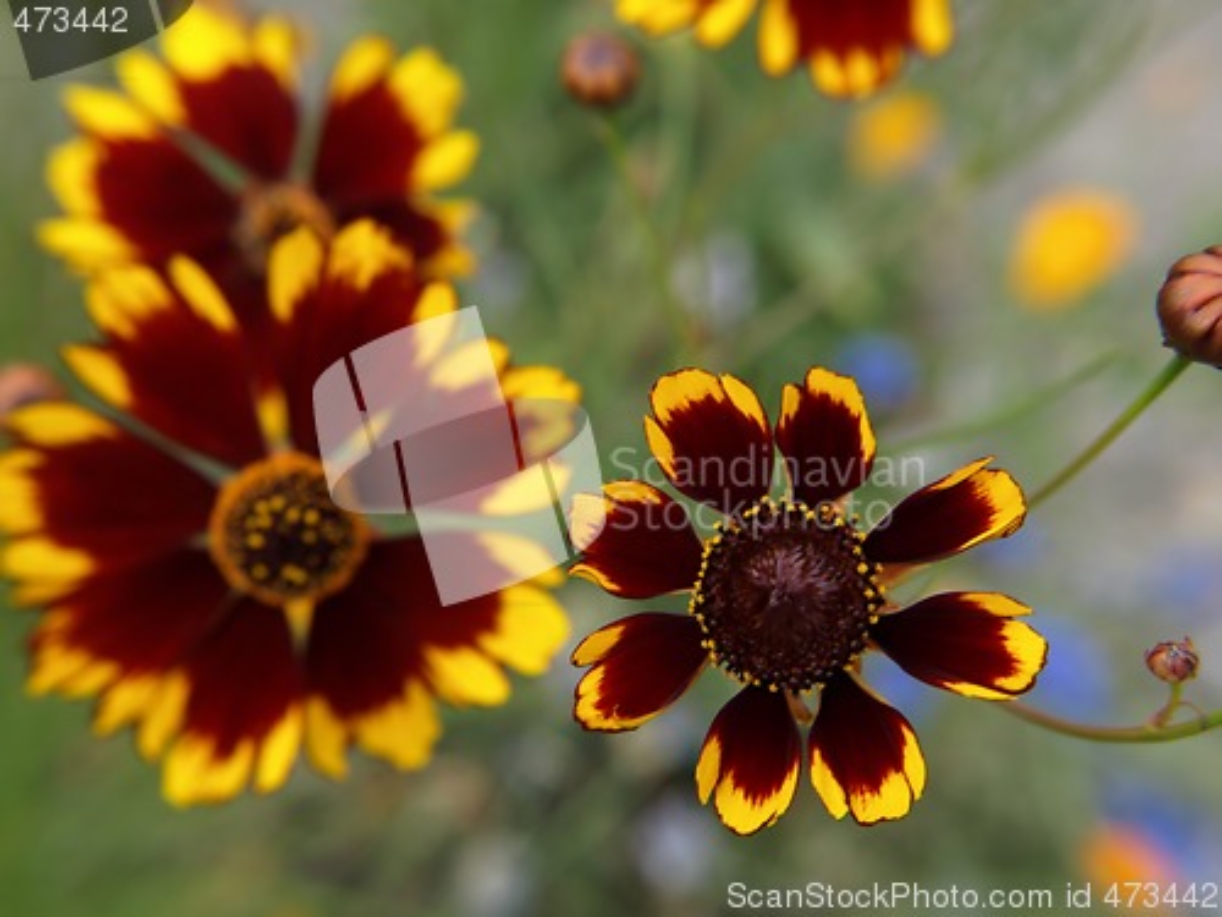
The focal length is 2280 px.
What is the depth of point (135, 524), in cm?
15.2
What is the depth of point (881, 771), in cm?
12.2
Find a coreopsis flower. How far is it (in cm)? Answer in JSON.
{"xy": [793, 595], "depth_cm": 12.5}
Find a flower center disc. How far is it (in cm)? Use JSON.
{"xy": [785, 595], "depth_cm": 12.5}
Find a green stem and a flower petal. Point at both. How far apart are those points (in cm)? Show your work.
Green stem: pixel (651, 240), depth ≈ 15.2 cm
Flower petal: pixel (336, 309), depth ≈ 14.4 cm
Offset in the image plane ≈ 2.1 cm
Depth offset = 15.2 - 14.4 = 0.8 cm
Straight-line distance = √(offset in the image plane² + depth offset²) = √(2.1² + 0.8²) = 2.2 cm
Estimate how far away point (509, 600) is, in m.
0.14
